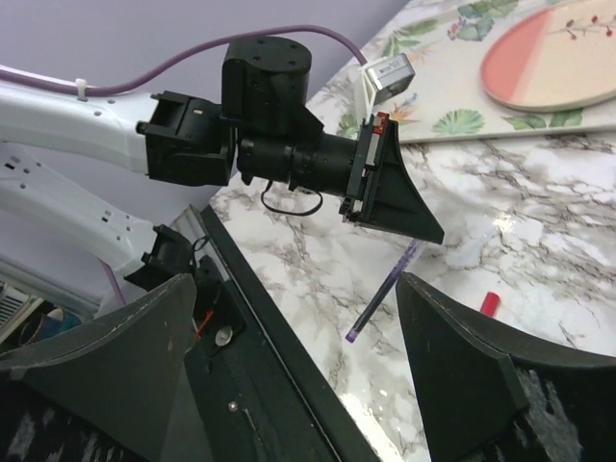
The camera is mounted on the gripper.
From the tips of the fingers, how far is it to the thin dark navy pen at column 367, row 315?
I estimate 23 centimeters.
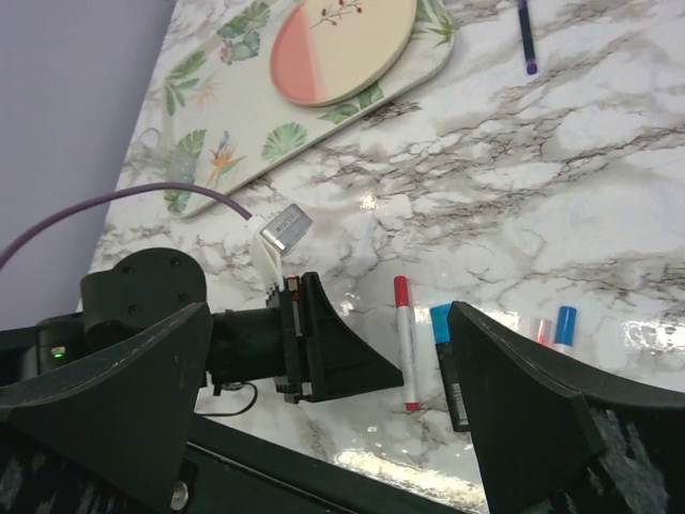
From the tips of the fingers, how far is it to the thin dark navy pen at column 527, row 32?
I estimate 41 centimeters.
